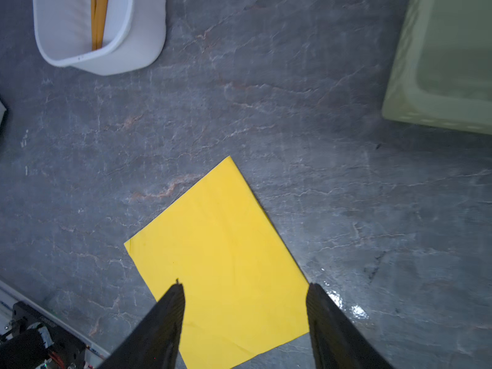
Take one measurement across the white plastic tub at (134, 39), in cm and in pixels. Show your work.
True span: about 16.6 cm
Edges: (35, 37), (165, 37)
Span in the image = 165 - 35 = 130 px
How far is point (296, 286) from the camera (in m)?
0.22
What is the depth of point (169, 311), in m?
0.08
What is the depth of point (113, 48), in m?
0.22
